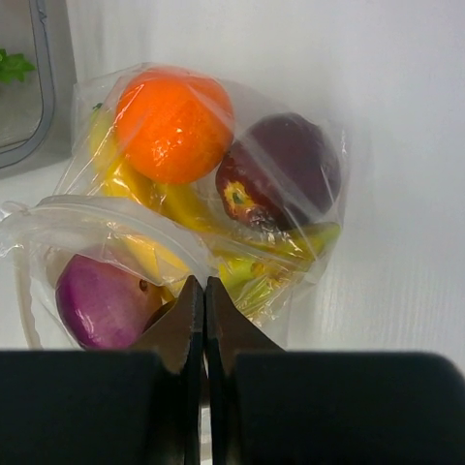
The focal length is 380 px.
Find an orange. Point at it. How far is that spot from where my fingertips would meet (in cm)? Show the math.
Where the fingertips would meet: pixel (204, 286), depth ≈ 14.9 cm
Orange: pixel (173, 121), depth ≈ 22.0 cm
Forward = object depth − fingertip depth = 22.0 − 14.9 = 7.1 cm
Right of the fingertips ≈ -1.9 cm
Down from the fingertips ≈ -8.6 cm
Total distance = √(forward² + right² + down²) = √(7.1² + (-1.9)² + (-8.6)²) = 11.3 cm
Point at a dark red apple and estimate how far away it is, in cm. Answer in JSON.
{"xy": [284, 147], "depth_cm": 23.9}
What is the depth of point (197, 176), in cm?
23.6
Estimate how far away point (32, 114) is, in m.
0.358
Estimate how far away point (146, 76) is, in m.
0.227
